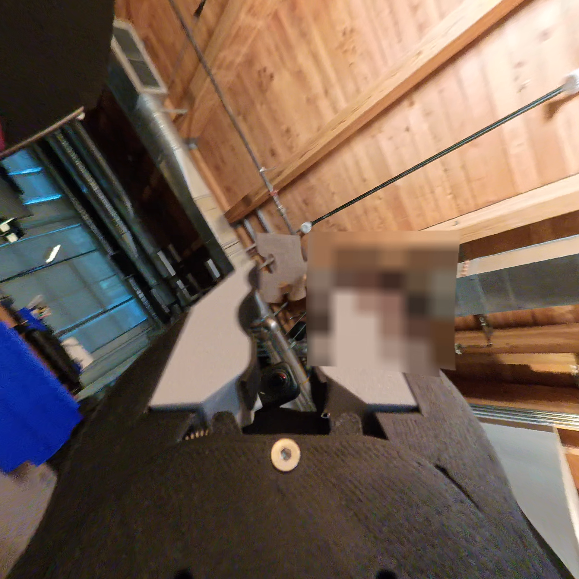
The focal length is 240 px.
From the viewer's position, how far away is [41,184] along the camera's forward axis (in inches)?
193.87

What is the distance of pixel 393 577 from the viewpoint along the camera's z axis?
0.037 m

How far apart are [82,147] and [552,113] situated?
609.2cm

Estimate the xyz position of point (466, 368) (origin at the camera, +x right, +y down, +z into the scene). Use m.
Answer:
(2.039, 0.910, 2.791)

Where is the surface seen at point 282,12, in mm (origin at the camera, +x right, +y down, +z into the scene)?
(-66, -2475, 2173)

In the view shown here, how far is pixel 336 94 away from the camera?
225.1cm

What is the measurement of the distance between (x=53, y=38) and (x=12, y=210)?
605.8 centimetres

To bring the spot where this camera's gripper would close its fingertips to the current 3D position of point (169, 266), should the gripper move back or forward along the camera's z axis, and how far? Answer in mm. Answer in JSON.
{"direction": "forward", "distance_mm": 4389}

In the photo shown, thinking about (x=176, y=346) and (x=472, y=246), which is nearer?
(x=176, y=346)

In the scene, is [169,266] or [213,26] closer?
[213,26]

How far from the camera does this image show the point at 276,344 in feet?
10.939

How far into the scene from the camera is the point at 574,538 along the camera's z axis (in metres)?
1.666

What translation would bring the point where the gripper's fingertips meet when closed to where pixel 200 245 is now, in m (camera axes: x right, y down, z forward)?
(-1.535, -0.736, 4.033)

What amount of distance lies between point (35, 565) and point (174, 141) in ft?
11.076

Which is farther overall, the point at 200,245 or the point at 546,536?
the point at 200,245

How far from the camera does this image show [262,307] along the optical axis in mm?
112

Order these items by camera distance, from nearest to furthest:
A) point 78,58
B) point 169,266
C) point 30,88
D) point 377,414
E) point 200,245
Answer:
point 377,414
point 30,88
point 78,58
point 200,245
point 169,266

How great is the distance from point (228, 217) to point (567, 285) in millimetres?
3258

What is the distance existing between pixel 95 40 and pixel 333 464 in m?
0.565

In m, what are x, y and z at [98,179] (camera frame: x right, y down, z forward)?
(-3.496, -2.012, 4.445)

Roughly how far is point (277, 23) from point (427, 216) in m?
2.257

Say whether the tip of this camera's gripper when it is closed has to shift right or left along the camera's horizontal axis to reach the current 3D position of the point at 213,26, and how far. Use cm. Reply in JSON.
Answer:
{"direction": "left", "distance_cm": 80.8}

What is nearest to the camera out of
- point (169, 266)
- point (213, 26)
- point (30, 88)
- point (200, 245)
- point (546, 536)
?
point (30, 88)

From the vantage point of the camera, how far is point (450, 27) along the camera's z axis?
1.475m

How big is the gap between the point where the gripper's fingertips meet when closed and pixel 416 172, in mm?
2582

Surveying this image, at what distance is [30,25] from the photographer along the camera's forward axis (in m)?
0.262

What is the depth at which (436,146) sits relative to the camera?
6.681 ft
